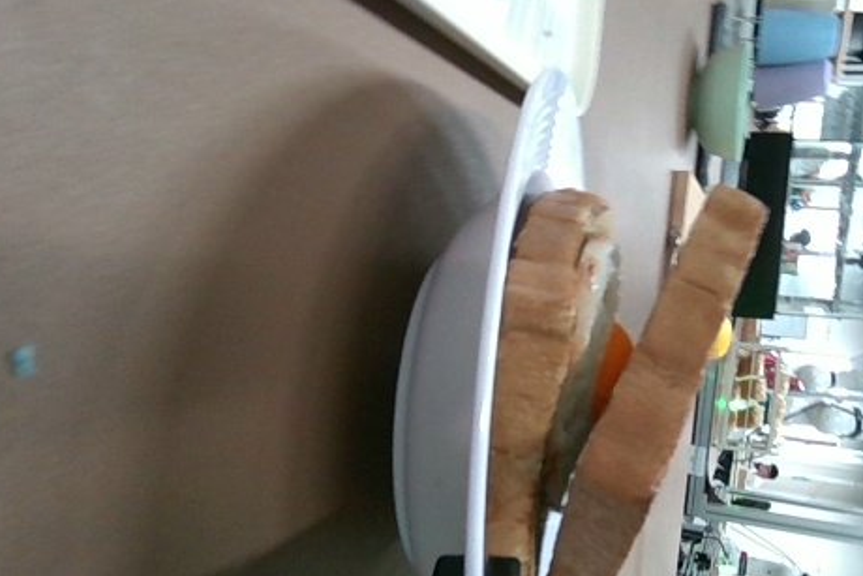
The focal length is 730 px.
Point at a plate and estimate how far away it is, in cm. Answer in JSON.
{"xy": [447, 368], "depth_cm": 15.8}
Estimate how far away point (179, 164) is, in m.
0.136
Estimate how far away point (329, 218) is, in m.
0.183
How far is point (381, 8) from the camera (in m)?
0.196
